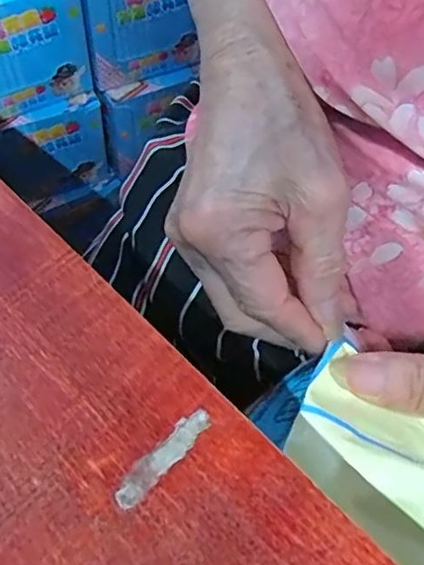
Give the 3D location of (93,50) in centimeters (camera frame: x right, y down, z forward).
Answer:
(-13.0, -25.4, 53.6)

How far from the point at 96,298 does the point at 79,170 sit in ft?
1.812

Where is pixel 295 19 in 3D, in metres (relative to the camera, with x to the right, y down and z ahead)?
(0.034, -0.108, 0.204)

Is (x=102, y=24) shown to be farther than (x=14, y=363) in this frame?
Yes

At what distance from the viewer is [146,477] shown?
0.112 m

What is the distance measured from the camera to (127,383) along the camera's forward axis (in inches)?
4.78

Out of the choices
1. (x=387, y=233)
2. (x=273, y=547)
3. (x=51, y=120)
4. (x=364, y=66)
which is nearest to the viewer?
(x=273, y=547)

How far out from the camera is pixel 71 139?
1.967 ft

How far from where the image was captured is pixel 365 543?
0.362ft

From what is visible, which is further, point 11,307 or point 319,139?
point 319,139

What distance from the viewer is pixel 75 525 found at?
10.7 centimetres

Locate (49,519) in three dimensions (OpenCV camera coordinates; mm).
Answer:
(-32, 45, 107)

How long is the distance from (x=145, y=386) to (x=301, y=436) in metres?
0.092

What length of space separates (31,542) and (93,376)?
0.108 feet

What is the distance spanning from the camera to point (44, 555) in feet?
0.342

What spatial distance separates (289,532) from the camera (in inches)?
4.33

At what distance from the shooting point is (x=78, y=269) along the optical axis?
0.134 metres

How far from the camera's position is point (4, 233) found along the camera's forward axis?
13.9 centimetres

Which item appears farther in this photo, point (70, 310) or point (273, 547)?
point (70, 310)

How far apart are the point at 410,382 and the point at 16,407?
14.6cm

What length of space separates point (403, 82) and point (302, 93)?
1.47 inches

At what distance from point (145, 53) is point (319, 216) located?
45.3 centimetres

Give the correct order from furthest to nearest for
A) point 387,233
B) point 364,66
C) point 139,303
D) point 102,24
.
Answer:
point 102,24 → point 139,303 → point 387,233 → point 364,66
